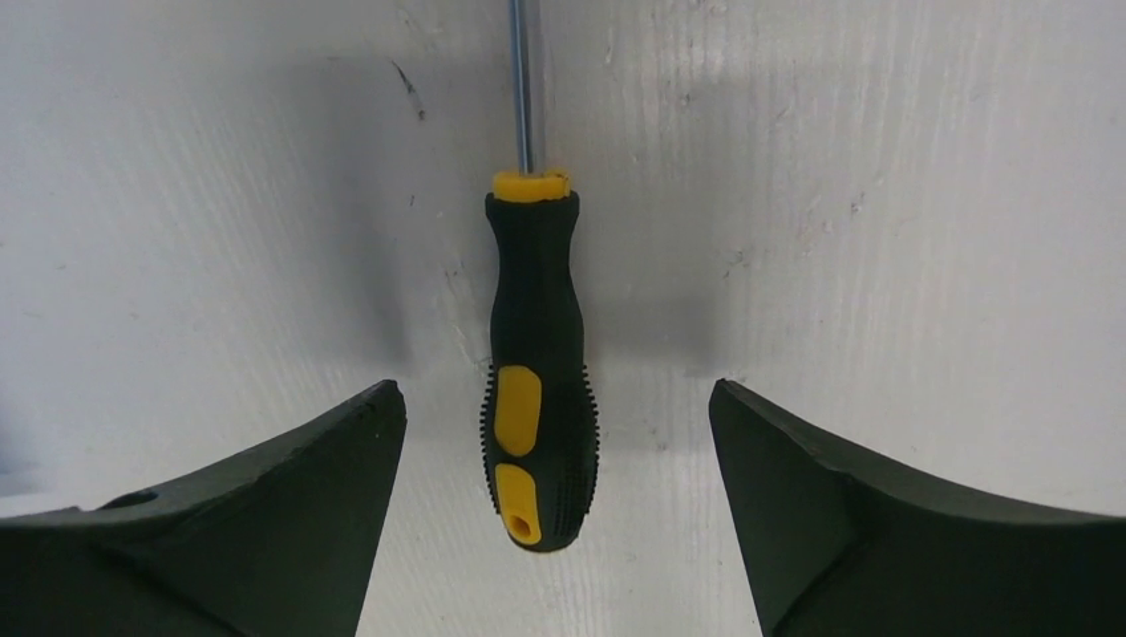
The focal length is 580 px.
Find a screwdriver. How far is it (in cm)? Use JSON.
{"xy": [537, 385], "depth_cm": 13.2}
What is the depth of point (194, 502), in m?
0.072
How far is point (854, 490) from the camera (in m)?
0.079
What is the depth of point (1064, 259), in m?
0.143
